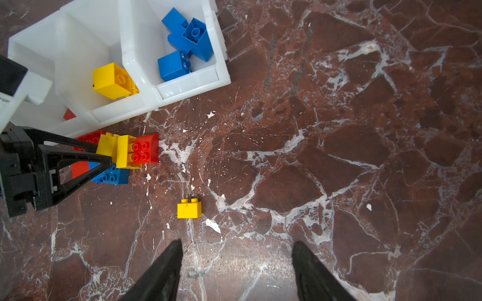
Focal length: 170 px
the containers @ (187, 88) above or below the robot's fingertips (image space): above
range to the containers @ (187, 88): 0.25m
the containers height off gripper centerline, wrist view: 0.05m up
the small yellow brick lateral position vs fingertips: 0.06m to the left
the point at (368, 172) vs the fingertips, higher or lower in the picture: higher
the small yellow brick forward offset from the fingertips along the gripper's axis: 0.12m
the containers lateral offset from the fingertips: 0.07m to the left
